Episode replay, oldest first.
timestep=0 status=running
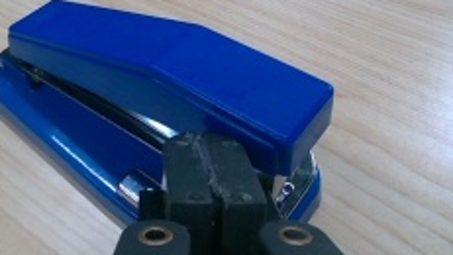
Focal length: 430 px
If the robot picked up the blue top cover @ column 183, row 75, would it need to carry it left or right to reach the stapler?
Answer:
left
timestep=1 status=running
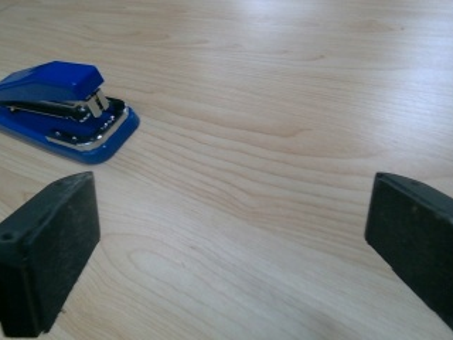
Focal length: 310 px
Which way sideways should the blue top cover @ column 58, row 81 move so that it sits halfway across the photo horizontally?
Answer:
right
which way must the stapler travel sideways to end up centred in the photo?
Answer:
right
